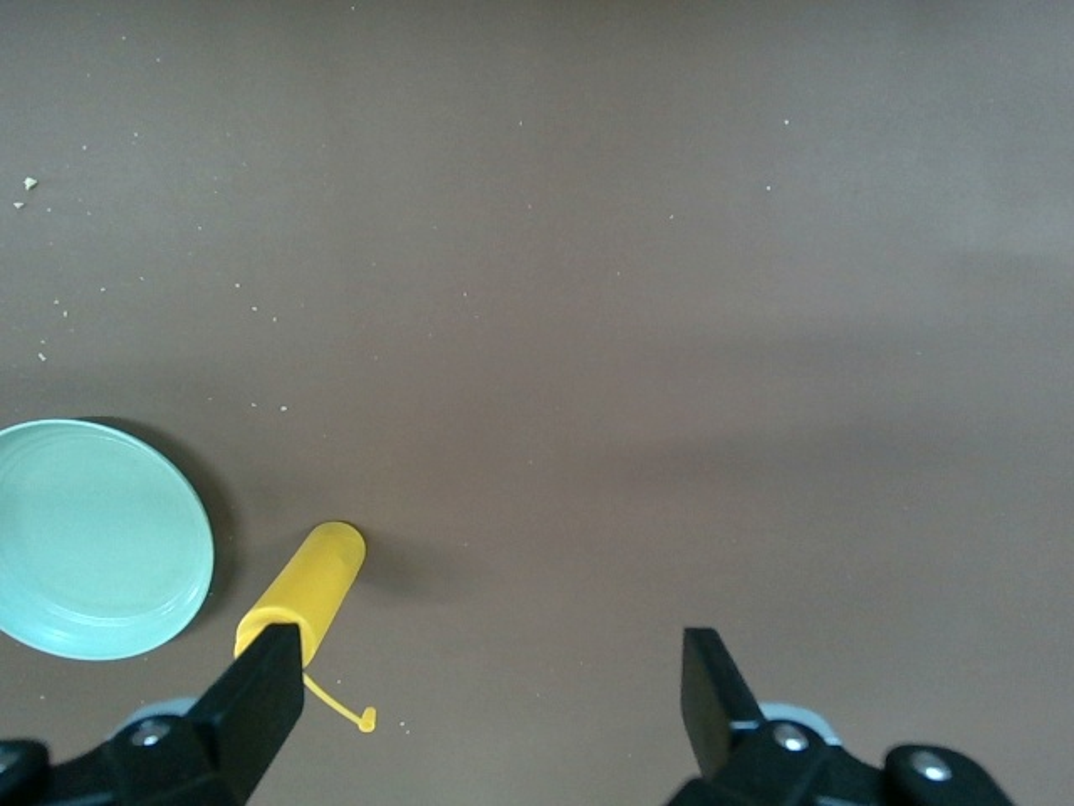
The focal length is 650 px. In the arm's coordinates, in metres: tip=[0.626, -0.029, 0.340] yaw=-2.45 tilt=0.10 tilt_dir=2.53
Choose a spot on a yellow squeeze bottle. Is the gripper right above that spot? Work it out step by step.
Yellow squeeze bottle: pixel (304, 596)
Spot straight below the gripper: (511, 393)
Error right in the picture ≈ -0.132 m
Error up in the picture ≈ -0.108 m
Picture right, in the arm's axes = (cos(yaw), sin(yaw)) = (cos(-2.45), sin(-2.45)) = (-0.770, -0.638)
Picture up, in the arm's axes = (-sin(yaw), cos(yaw)) = (0.638, -0.770)
Move = error right × picture right + error up × picture up = -0.132 × (-0.770, -0.638) + (-0.108) × (0.638, -0.770) = (0.033, 0.167) m
New position = tip + move = (0.626, -0.029) + (0.033, 0.167) = (0.659, 0.138) m
Distance to move = √(0.033² + 0.167²) = 0.170 m
Lined up (within 0.02 m)? 0.170 ≥ 0.02, so no
